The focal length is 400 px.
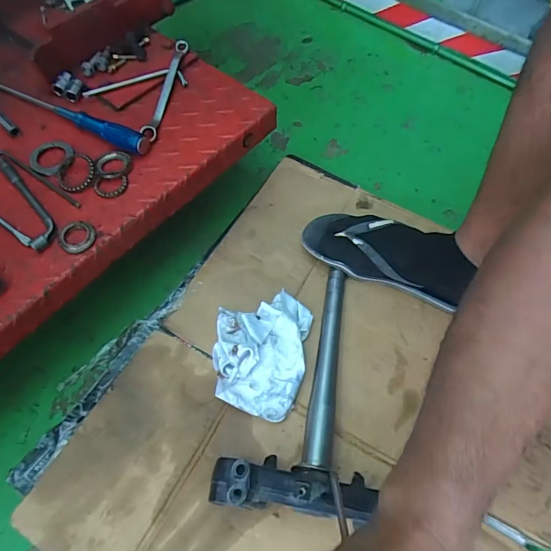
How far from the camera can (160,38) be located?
598 millimetres

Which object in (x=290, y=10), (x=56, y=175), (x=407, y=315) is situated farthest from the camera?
(x=290, y=10)

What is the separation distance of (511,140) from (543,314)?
186mm

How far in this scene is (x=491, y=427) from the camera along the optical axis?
0.239 m

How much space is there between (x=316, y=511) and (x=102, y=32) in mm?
688

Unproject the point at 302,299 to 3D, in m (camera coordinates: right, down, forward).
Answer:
(0.039, 0.035, 0.574)

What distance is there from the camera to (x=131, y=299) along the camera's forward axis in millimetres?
569

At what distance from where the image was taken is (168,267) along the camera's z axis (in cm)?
60.6

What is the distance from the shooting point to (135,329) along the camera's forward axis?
1.774 ft

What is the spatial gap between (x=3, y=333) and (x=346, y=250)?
41.6cm

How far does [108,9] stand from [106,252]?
0.372 meters

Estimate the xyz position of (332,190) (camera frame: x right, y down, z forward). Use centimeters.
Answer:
(9.3, -13.9, 66.1)

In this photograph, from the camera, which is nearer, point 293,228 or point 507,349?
point 507,349

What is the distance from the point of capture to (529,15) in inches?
29.38

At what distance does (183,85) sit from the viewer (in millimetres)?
567

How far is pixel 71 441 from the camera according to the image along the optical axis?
0.475m

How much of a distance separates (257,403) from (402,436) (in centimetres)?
18.1

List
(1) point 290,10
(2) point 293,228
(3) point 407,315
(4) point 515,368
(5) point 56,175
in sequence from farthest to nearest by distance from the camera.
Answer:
(1) point 290,10 → (2) point 293,228 → (3) point 407,315 → (5) point 56,175 → (4) point 515,368

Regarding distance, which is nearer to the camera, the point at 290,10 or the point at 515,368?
the point at 515,368

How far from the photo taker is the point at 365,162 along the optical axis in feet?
2.311

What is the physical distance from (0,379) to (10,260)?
182mm

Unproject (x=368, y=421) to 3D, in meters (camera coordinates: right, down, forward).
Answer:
(0.115, 0.180, 0.495)
